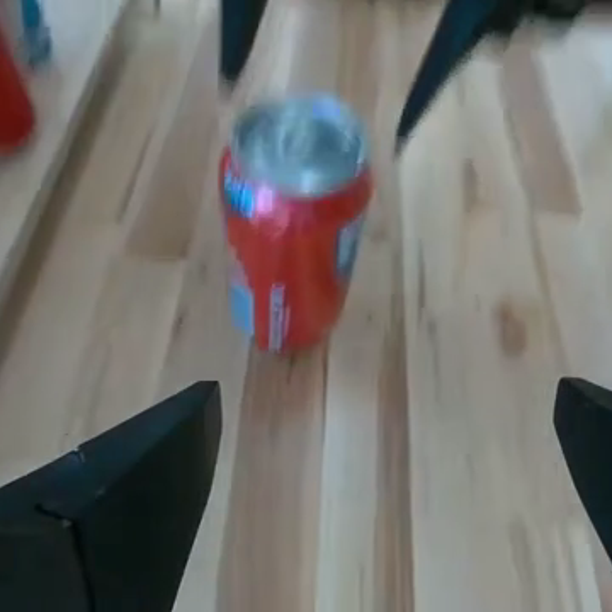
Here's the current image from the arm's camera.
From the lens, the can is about 21.1 centimeters away.
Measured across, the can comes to 5.6 centimeters.
